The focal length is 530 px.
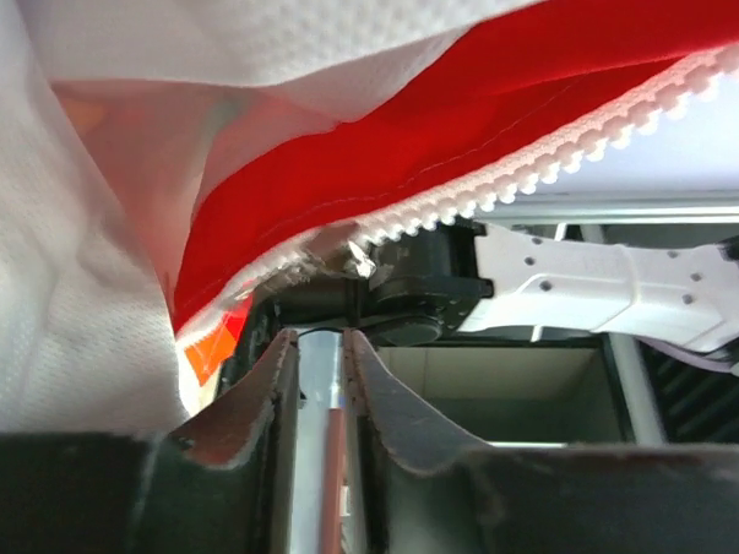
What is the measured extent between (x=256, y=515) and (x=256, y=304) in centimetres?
31.5

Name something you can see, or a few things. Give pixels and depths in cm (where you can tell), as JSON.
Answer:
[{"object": "red zipper strip", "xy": [527, 113]}, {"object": "white arm link", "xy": [601, 284], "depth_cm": 37.3}]

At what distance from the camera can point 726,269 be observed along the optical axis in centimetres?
39.8

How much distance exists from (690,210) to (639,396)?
374.9 cm

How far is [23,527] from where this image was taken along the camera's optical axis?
28 mm

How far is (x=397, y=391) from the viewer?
9.8 centimetres

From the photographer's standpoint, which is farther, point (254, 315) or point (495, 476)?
point (254, 315)

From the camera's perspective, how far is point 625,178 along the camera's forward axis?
74.5 centimetres

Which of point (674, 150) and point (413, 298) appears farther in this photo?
point (674, 150)

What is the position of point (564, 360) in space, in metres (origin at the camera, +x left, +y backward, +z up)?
(-1.580, -4.494, -0.686)

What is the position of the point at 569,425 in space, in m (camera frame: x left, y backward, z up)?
(-1.484, -4.115, -1.115)

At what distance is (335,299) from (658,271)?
22.7 centimetres

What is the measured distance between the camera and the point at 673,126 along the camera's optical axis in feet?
2.183

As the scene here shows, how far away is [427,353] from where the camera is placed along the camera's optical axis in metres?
4.552

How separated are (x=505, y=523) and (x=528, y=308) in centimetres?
35.1

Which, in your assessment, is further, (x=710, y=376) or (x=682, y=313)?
(x=710, y=376)

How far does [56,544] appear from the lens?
1.10 inches

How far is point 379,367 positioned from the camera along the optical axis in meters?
0.112
